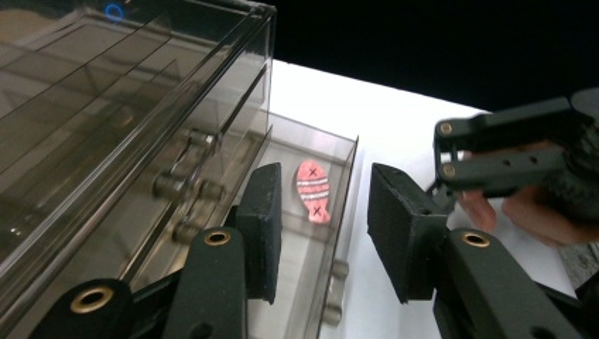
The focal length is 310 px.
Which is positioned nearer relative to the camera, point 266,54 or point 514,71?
point 266,54

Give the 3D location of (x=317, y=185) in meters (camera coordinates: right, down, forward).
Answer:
(0.013, 0.012, 0.227)

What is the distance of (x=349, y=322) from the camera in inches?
6.68

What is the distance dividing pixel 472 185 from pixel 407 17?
1.374 feet

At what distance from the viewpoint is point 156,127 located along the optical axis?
0.104 meters

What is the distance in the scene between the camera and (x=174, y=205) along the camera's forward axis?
4.85 inches

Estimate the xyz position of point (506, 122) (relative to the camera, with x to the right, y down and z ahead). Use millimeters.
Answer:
(90, -21, 132)

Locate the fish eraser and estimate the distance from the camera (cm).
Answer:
(315, 192), 22.2 cm

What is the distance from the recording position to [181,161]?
113 mm

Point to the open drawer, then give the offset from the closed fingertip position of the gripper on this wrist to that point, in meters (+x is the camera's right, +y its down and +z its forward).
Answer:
[336, 185], offset (0.018, 0.005, 0.118)

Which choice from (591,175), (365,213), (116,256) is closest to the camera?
(116,256)

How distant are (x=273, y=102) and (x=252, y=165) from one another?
0.319 feet

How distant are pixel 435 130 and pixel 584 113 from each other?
0.054 metres

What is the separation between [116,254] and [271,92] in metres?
0.233

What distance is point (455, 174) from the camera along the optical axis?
5.25 inches

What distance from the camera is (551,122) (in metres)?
0.129

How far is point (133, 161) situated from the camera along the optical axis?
0.094m

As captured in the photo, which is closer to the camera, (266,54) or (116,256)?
(116,256)

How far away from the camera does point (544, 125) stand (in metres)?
0.130
